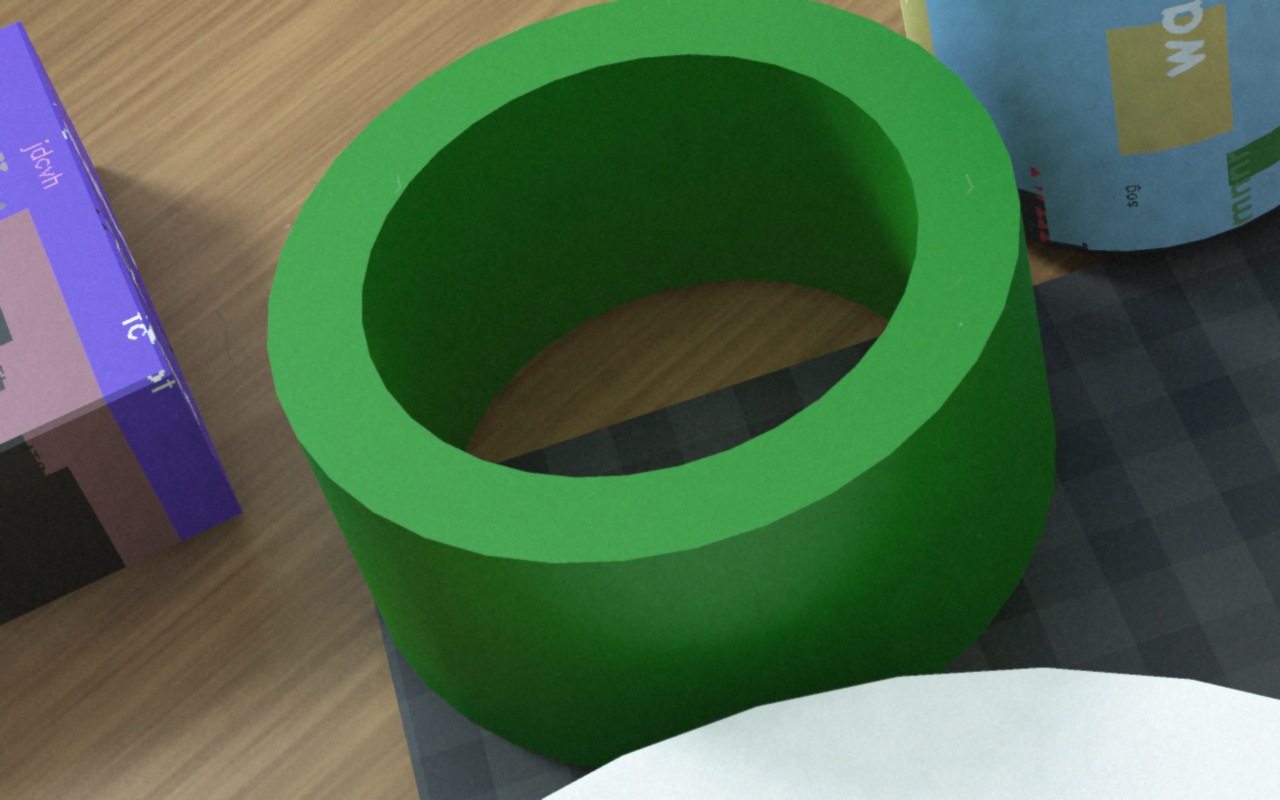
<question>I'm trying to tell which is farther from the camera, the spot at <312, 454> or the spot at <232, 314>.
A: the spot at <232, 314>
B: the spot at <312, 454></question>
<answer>A</answer>
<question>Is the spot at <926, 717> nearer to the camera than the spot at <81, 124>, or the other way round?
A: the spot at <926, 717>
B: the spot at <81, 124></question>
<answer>A</answer>
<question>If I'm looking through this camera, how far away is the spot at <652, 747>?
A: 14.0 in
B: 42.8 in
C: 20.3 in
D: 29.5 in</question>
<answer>A</answer>
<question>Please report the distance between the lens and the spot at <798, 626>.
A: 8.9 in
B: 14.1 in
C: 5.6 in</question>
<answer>B</answer>
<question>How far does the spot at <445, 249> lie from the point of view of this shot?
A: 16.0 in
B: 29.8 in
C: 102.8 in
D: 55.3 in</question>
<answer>A</answer>
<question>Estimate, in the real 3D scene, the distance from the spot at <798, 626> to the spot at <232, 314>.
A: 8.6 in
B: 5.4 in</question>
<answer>B</answer>
